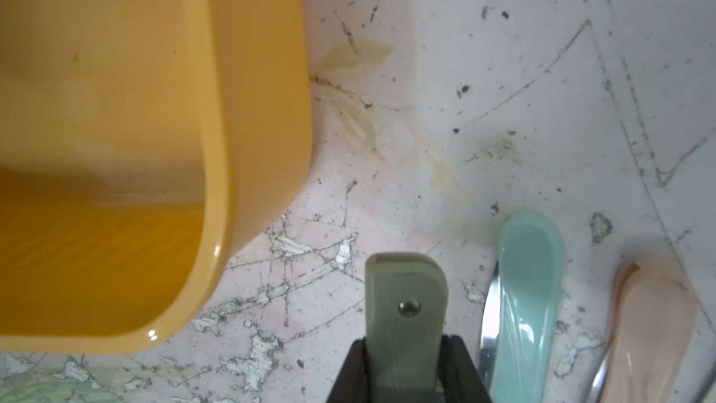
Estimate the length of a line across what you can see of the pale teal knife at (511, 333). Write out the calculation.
Actual span ≈ 2.6 cm
Edges: (481, 328), (552, 340)
Apparent span = √((552 - 481)² + (340 - 328)²) = 72 px
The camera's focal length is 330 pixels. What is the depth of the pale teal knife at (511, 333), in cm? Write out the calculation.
Depth = focal length · actual span / apparent span = 330 · 2.6 / 72 = 11.9 cm
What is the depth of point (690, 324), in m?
0.105
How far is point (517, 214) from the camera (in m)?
0.118
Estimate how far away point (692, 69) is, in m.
0.102
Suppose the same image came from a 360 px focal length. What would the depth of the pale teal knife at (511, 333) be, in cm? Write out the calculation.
Depth = focal length · actual span / apparent span = 360 · 2.6 / 72 = 13.0 cm
